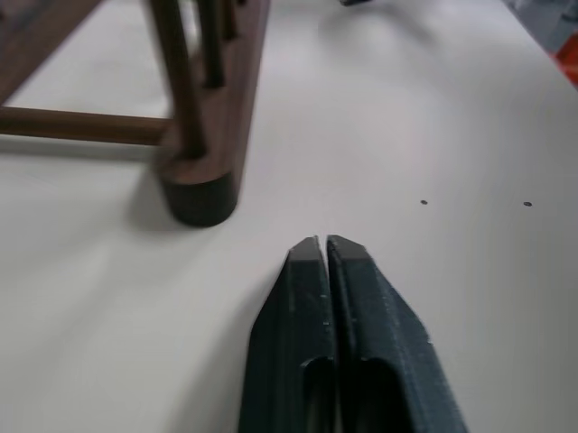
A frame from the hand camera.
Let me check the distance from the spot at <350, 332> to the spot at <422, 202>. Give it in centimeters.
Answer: 6 cm
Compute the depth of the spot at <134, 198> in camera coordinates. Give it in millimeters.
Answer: 105 mm
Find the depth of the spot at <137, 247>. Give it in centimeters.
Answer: 10 cm
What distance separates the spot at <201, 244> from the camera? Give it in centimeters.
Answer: 10 cm
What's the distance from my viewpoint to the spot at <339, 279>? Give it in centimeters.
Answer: 7 cm
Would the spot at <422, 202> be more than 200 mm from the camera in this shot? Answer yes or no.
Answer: no
